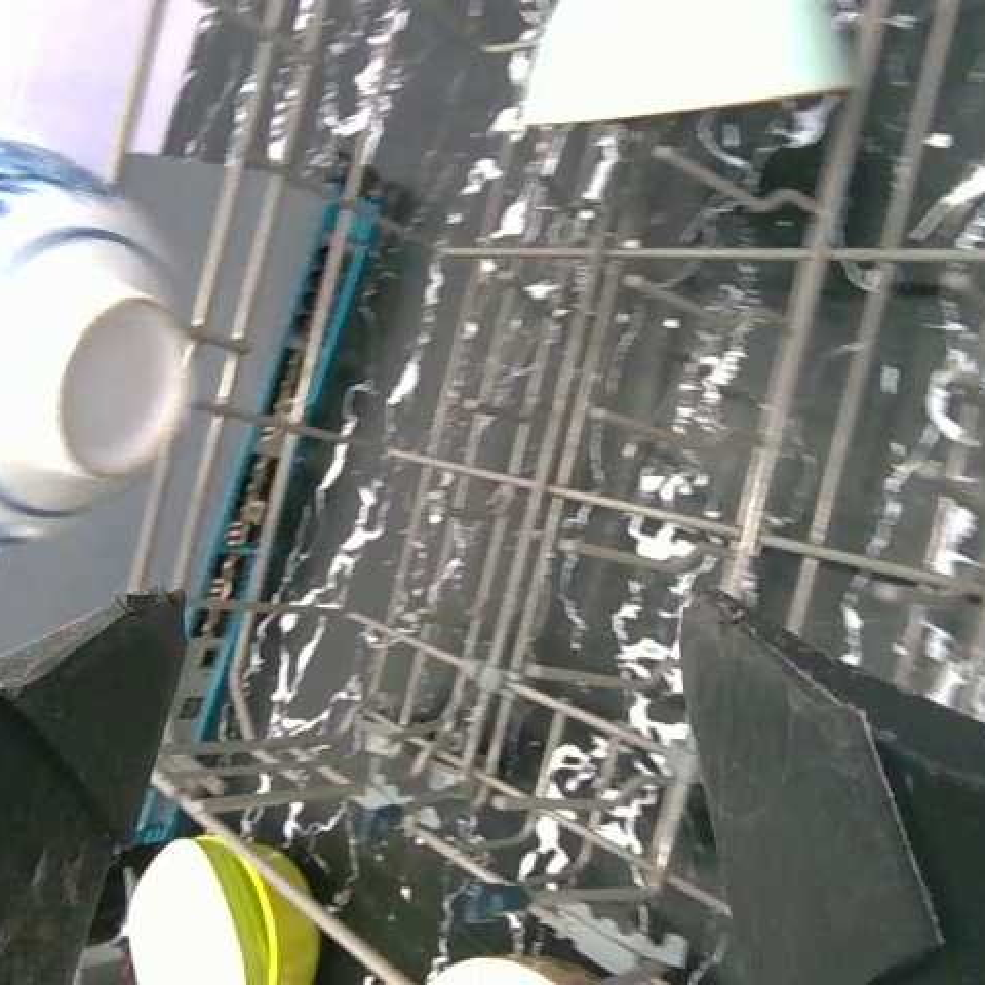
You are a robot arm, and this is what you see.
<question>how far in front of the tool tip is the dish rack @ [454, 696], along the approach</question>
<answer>about 13.4 centimetres</answer>
